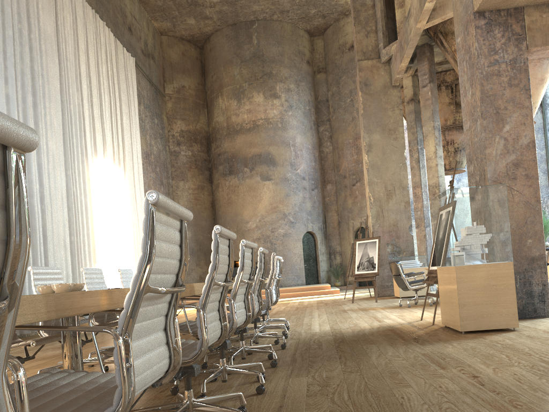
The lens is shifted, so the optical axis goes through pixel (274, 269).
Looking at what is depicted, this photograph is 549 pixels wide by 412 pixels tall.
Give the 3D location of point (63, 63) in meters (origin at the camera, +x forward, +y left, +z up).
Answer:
(11.30, 5.06, 4.94)

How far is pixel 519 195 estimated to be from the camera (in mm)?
5812

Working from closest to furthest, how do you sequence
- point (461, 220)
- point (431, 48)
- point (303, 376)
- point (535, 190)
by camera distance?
point (303, 376), point (535, 190), point (431, 48), point (461, 220)

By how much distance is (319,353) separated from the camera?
4.49 meters

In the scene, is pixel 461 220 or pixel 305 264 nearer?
pixel 305 264

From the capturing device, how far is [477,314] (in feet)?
16.2

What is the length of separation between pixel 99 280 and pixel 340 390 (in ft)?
10.7

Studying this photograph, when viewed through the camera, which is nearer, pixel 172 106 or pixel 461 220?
pixel 172 106

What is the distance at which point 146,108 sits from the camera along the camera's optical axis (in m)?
17.6

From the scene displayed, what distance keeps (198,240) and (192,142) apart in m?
4.34

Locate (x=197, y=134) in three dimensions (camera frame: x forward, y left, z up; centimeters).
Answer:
(2099, 345, 603)

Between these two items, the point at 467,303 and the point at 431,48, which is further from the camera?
the point at 431,48

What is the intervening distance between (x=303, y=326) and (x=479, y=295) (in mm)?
2694

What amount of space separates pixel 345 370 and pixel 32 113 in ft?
30.8

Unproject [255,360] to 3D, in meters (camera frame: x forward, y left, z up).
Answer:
(4.39, 0.18, -0.85)

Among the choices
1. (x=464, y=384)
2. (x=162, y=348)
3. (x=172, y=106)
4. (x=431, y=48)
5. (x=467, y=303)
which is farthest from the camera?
(x=172, y=106)

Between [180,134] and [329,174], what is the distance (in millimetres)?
6808

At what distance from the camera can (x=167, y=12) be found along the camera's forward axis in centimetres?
1866

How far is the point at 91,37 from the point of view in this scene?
13002 millimetres

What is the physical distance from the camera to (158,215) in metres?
1.40

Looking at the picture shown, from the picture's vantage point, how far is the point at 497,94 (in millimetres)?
5845

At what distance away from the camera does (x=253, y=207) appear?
19.7 m

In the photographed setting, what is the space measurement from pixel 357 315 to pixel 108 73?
1083 centimetres
